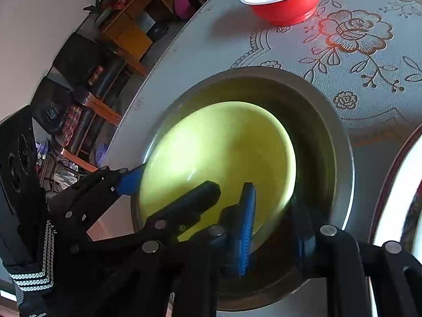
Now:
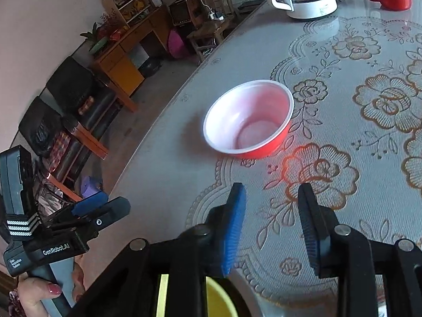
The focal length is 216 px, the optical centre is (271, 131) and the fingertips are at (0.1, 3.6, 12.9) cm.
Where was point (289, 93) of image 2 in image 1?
out of view
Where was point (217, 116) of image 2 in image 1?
out of view
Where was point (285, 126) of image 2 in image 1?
out of view
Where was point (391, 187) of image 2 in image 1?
out of view
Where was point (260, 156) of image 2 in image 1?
[295, 22]
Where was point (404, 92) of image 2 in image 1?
out of view
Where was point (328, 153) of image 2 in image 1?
[360, 14]
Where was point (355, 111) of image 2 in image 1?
out of view
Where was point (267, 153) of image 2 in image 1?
[302, 19]
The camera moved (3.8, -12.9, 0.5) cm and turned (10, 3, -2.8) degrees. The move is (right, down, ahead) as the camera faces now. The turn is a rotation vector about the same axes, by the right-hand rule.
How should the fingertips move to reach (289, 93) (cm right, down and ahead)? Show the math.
In image 1: out of view, so can't triangulate
Estimated depth ≈ 25.7 cm
Right of the camera = (x - centre x) × depth / focal length = (289 - 271) × 25.7 / 216 = 2.1 cm
Down from the camera = (y - centre y) × depth / focal length = (93 - 131) × 25.7 / 216 = -4.5 cm
From the fingertips = (right, down, depth) - fingertips = (2.1, -4.5, 25.7) - (0.1, 3.6, 12.9) = (2.0, -8.1, 12.8) cm
If I closed now, would that point be between the fingertips? no
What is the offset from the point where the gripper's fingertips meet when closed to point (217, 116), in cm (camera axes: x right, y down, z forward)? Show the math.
In image 1: out of view, so can't triangulate
Estimated depth ≈ 28.7 cm
Right of the camera = (x - centre x) × depth / focal length = (217 - 271) × 28.7 / 216 = -7.2 cm
Down from the camera = (y - centre y) × depth / focal length = (116 - 131) × 28.7 / 216 = -2.0 cm
From the fingertips = (right, down, depth) - fingertips = (-7.2, -2.0, 28.7) - (0.1, 3.6, 12.9) = (-7.3, -5.6, 15.8) cm
If I closed now, would that point be between the fingertips? no
